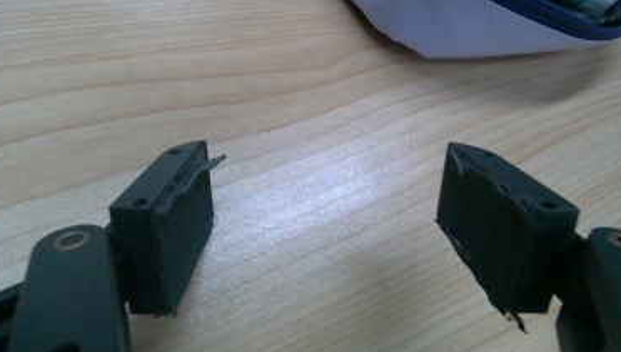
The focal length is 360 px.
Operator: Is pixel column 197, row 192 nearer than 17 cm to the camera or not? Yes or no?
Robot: Yes.
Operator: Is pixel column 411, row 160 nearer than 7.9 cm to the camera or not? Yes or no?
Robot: No.
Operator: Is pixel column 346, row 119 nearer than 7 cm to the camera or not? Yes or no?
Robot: No.
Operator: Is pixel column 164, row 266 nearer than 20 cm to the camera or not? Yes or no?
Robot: Yes.
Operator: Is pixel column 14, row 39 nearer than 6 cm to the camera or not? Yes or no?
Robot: No.
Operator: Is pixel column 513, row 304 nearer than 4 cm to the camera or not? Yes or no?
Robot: No.
